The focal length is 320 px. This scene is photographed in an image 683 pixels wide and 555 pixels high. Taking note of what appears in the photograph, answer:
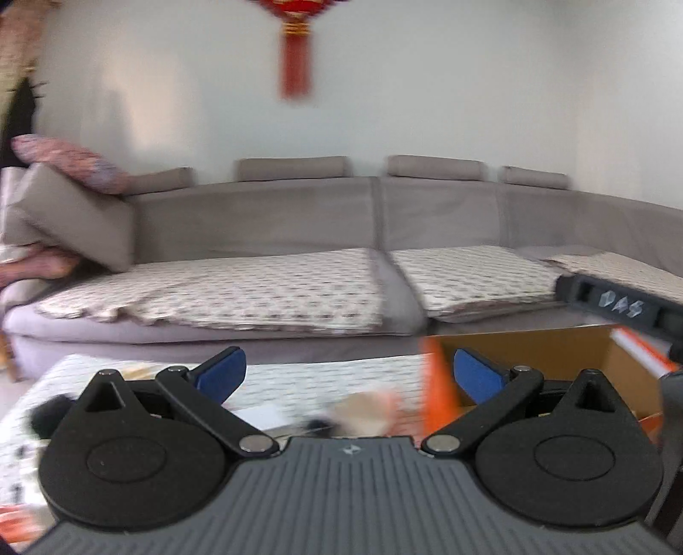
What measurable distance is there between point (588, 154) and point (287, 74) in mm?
1567

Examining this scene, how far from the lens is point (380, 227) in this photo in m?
1.265

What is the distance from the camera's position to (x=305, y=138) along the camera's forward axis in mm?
1212

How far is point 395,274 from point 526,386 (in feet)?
2.735

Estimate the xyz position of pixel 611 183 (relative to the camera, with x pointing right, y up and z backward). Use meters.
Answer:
(1.308, 0.466, -1.166)

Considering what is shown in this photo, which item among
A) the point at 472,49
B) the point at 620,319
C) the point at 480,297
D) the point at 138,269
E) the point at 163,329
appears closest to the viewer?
the point at 620,319

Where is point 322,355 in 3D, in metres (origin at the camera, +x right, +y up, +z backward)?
(-0.071, -0.180, -0.698)

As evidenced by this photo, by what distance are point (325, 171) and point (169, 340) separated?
0.854 metres

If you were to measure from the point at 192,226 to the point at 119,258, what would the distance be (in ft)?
1.096

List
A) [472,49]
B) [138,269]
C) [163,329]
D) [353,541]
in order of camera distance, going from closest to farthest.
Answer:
[353,541], [163,329], [138,269], [472,49]

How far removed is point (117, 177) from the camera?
882 mm

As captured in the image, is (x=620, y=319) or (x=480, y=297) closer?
(x=620, y=319)

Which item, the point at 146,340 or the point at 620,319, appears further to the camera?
the point at 146,340

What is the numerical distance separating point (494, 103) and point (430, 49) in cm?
40.3

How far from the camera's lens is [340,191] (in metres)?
1.219

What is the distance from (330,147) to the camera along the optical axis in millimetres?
1237

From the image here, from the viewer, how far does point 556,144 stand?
135.3 cm

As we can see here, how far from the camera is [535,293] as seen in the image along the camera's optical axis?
76.3cm

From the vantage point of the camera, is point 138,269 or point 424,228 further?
point 424,228

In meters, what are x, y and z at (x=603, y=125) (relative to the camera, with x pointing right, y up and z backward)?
(1.299, 0.781, -1.132)

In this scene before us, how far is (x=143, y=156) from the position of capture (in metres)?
1.105

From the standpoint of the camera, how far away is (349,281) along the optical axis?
0.815 metres

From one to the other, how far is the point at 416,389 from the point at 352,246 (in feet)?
3.162
